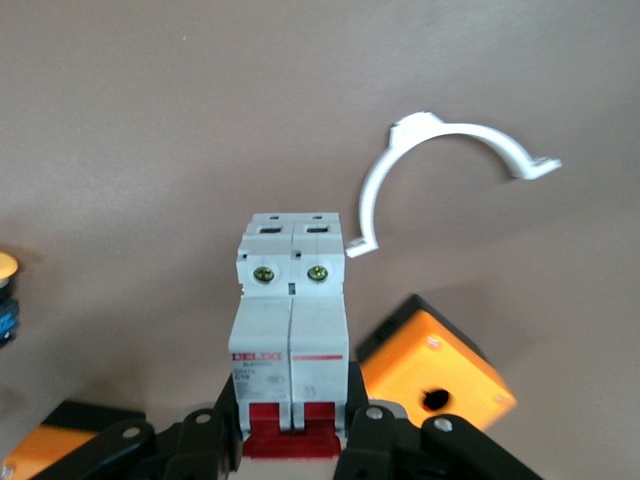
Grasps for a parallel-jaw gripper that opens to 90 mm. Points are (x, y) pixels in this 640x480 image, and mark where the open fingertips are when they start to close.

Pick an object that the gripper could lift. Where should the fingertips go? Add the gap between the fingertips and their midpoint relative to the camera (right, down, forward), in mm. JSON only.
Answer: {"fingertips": [[399, 101], [422, 157]], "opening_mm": 41, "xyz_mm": [61, -76, 264]}

